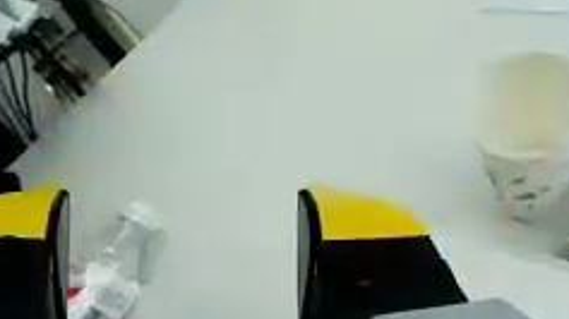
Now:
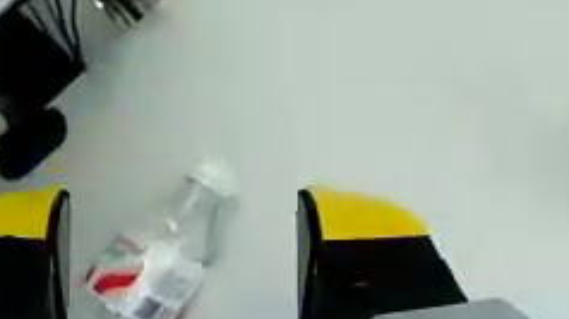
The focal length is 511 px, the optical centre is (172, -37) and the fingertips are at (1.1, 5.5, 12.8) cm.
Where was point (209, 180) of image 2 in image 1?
[139, 216]
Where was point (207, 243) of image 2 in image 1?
[140, 266]
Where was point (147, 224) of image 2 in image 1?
[92, 251]
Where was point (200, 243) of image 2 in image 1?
[133, 266]
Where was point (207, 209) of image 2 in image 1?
[138, 240]
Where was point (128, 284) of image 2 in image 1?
[74, 295]
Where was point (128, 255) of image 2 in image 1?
[74, 273]
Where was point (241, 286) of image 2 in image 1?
[172, 302]
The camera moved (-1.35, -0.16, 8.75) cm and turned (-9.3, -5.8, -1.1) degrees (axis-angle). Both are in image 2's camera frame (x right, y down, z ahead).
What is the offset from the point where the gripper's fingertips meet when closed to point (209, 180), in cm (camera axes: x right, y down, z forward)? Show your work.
In image 1: (139, 216)
Lens distortion: too large to triangulate
Depth ≈ 29.5 cm
Right of the camera ≈ 2.3 cm
Down from the camera ≈ 13.4 cm
From the fingertips = (right, down, depth) - fingertips = (2.3, 13.4, 29.5) - (1.1, 5.5, 12.8) = (1.2, 7.9, 16.7) cm
Between the fingers? no
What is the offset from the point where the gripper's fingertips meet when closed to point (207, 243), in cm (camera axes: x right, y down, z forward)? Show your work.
In image 1: (140, 266)
Lens distortion: too large to triangulate
Depth ≈ 27.3 cm
Right of the camera ≈ 2.1 cm
Down from the camera ≈ 16.8 cm
From the fingertips = (right, down, depth) - fingertips = (2.1, 16.8, 27.3) - (1.1, 5.5, 12.8) = (1.0, 11.3, 14.5) cm
Between the fingers? no
